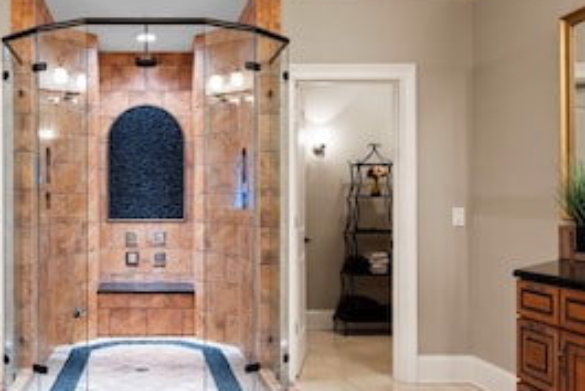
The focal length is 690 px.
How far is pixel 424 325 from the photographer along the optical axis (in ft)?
16.0

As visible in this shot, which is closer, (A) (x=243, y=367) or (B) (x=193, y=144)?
(A) (x=243, y=367)

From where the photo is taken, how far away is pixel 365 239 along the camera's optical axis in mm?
6795

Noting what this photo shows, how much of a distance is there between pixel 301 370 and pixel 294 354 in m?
0.50

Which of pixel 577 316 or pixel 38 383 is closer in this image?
pixel 577 316

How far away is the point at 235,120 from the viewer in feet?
14.2

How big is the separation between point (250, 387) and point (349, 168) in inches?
125

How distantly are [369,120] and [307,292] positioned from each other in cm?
174

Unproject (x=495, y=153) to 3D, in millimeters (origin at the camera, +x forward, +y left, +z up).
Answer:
(4646, -1214, 260)

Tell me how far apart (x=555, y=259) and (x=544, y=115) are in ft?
2.58

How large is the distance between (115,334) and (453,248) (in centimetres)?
263

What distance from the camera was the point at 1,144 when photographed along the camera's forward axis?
3.98 m

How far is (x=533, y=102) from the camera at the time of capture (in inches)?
168

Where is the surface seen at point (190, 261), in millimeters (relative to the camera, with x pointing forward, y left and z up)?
(6019, 911, -588)

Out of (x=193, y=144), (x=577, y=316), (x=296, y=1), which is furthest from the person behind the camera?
(x=193, y=144)

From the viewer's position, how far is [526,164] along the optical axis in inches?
170

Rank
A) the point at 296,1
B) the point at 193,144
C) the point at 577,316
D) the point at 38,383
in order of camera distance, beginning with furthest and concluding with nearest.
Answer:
1. the point at 193,144
2. the point at 296,1
3. the point at 38,383
4. the point at 577,316

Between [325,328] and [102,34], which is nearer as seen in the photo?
[102,34]

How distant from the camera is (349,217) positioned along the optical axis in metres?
6.77

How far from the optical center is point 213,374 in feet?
14.1

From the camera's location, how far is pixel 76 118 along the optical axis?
176 inches

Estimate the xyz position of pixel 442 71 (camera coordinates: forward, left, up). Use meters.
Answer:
(4.92, -0.96, 0.83)

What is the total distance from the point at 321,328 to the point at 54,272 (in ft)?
10.3
